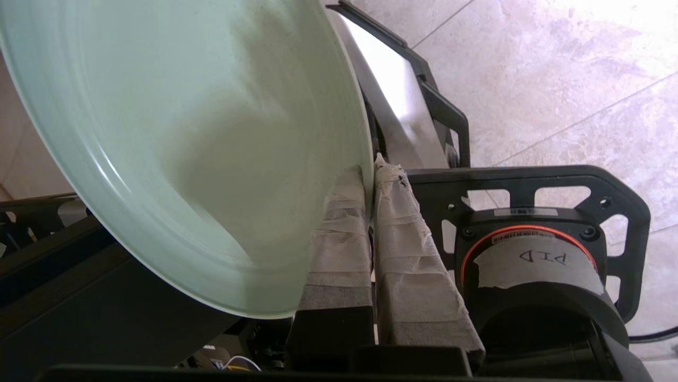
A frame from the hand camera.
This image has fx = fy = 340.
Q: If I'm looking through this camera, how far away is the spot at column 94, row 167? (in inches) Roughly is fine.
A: 7
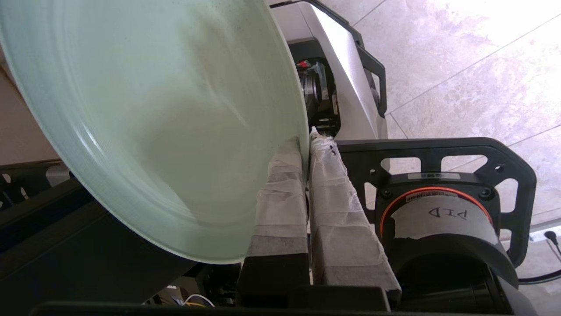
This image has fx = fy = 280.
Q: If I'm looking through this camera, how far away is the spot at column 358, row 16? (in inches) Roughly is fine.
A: 36
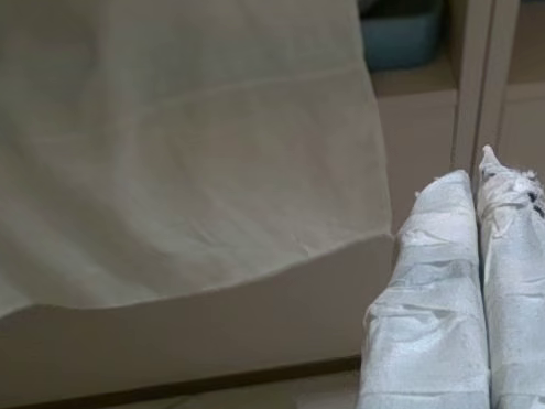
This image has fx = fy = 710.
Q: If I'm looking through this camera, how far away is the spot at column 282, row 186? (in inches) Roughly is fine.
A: 19
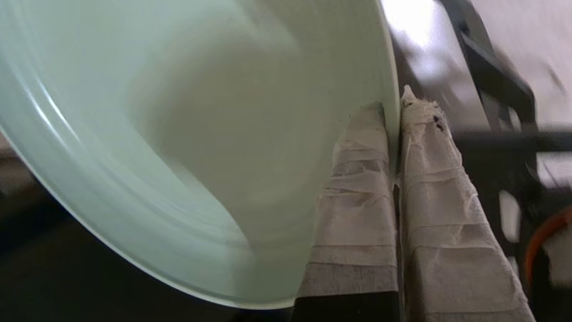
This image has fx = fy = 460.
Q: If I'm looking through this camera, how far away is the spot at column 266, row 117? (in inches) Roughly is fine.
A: 7
